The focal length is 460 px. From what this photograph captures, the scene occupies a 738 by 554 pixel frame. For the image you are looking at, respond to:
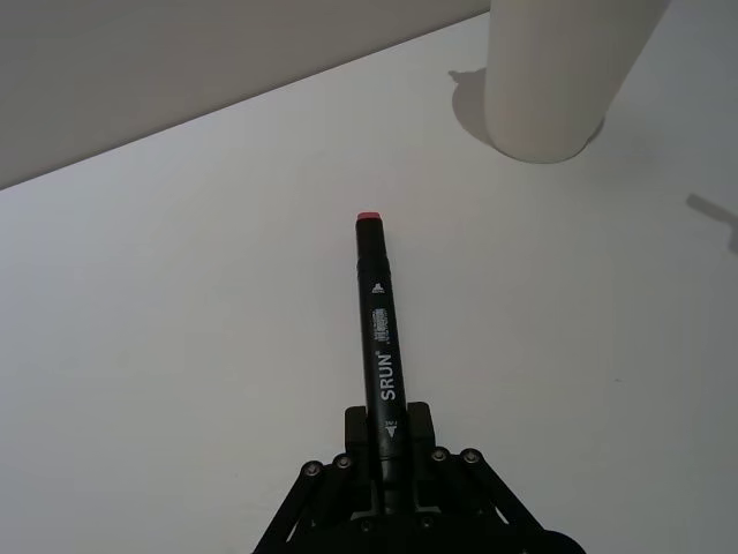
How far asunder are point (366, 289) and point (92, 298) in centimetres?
12.9

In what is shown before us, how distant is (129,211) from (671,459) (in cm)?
27.2

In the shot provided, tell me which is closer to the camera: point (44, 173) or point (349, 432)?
point (349, 432)

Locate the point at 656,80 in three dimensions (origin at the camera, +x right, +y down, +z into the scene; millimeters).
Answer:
(194, -129, 305)

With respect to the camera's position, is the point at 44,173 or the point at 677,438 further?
the point at 44,173

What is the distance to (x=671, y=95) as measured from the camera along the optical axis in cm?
29.6

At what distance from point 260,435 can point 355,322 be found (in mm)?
62

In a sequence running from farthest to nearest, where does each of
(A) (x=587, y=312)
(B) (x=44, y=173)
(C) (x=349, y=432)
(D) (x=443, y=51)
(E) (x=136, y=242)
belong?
(D) (x=443, y=51), (B) (x=44, y=173), (E) (x=136, y=242), (A) (x=587, y=312), (C) (x=349, y=432)

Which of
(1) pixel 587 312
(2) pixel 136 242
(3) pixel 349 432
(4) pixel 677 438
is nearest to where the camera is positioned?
(3) pixel 349 432

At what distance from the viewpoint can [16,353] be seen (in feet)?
0.633

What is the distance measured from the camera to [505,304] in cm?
20.9

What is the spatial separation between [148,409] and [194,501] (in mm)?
41

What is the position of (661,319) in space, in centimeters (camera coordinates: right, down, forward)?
(13.2, 2.2, 20.4)

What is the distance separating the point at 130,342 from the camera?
197 millimetres

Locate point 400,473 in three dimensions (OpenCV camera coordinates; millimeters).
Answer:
(10, 69, 154)

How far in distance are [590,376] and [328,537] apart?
0.132 m

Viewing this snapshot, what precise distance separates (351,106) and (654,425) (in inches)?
9.34

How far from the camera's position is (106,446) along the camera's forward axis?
175 millimetres

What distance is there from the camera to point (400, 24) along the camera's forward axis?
0.326 meters

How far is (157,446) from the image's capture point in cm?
17.6

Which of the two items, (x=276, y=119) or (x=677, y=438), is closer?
(x=677, y=438)

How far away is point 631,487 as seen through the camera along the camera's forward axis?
168 millimetres

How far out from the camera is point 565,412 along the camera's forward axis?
18.2 cm
